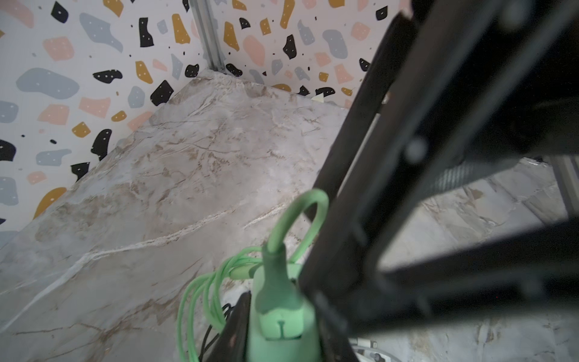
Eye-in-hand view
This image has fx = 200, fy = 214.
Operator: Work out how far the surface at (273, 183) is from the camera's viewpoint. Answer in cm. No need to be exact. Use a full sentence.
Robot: From the viewpoint of this photo, the surface at (273, 183) is 32 cm away.
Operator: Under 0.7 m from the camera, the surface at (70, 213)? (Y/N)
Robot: Y
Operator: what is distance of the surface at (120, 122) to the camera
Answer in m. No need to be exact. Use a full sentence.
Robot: The surface at (120, 122) lies at roughly 0.37 m from the camera.
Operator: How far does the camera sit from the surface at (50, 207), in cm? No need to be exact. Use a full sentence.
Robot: The surface at (50, 207) is at a depth of 29 cm.
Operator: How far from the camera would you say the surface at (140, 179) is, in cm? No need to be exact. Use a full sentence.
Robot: Along the camera's viewing axis, the surface at (140, 179) is 32 cm out.
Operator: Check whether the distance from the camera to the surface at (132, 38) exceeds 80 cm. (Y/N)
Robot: N
